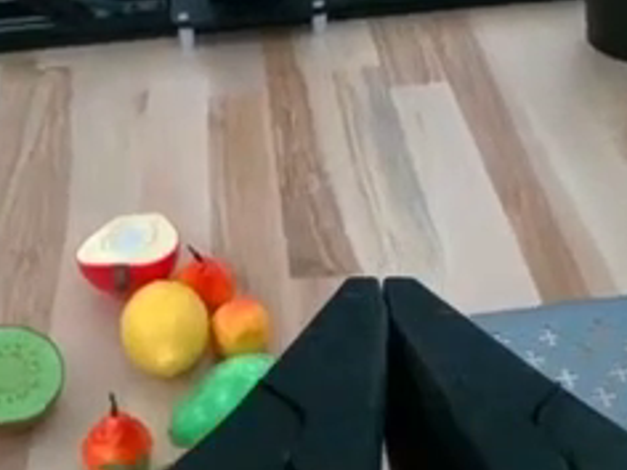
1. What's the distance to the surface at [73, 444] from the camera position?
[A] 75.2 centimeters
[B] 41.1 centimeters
[B]
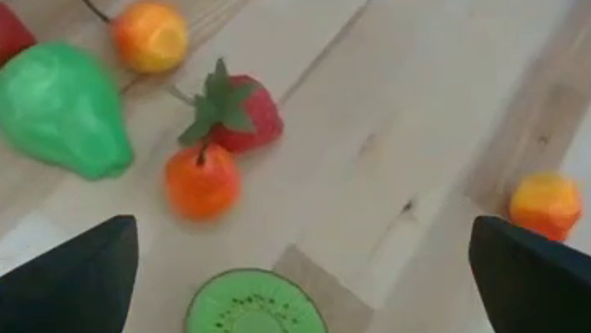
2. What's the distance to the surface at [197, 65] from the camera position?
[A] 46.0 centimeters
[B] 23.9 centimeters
[B]
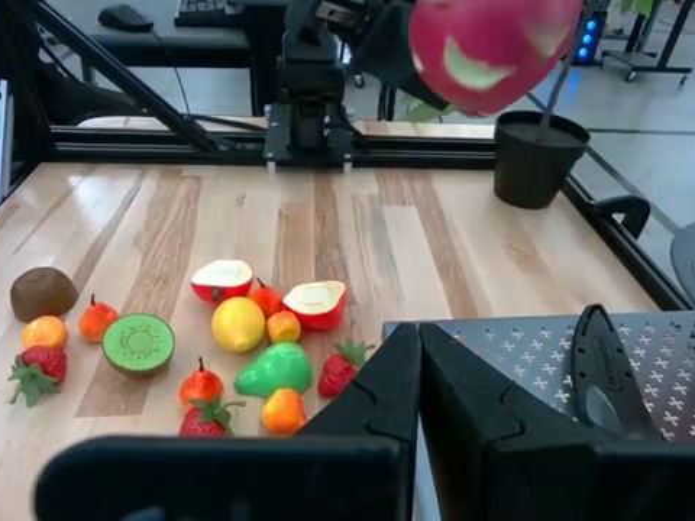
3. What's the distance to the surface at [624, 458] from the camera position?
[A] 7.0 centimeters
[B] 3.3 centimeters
[B]
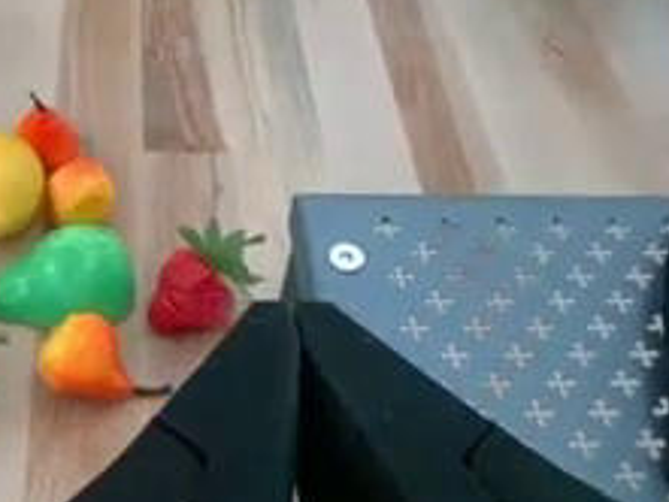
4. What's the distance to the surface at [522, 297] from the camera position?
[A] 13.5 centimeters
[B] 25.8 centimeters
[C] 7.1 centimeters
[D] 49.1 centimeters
[B]
